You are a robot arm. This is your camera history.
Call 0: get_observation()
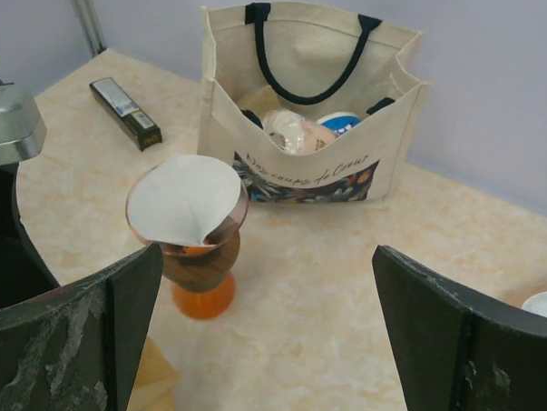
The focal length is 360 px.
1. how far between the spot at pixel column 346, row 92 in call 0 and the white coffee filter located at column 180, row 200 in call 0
36 cm
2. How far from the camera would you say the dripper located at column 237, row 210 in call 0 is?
33 cm
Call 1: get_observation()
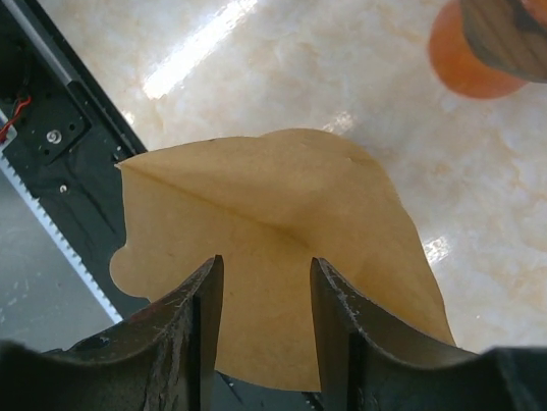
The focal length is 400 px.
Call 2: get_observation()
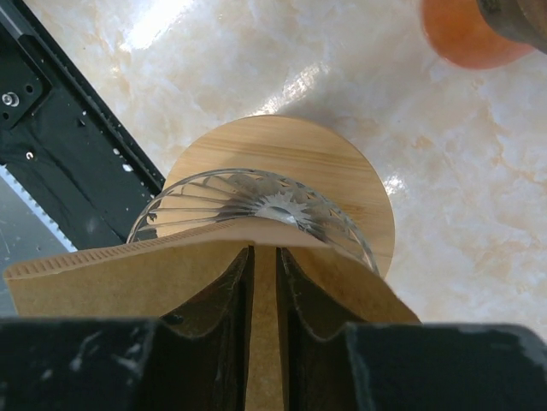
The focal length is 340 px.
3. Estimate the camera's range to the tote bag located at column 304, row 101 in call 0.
60 cm
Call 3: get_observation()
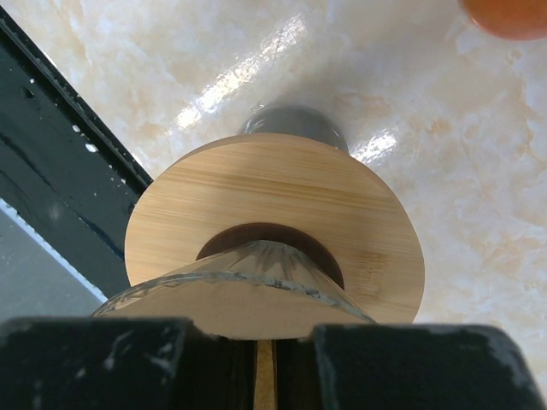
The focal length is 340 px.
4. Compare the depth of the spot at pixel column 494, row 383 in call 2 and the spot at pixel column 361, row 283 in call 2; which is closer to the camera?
the spot at pixel column 494, row 383 in call 2
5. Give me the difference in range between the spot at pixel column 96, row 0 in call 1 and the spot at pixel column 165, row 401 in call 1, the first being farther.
32 cm
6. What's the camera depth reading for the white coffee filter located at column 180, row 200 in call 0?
37 cm
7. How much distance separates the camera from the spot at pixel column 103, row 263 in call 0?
52 cm
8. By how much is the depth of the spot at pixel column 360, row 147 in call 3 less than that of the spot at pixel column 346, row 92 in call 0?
34 cm
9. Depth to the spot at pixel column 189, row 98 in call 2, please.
29 cm
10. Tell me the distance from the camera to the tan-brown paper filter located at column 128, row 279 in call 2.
12 cm
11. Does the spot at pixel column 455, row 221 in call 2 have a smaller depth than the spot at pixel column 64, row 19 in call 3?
no
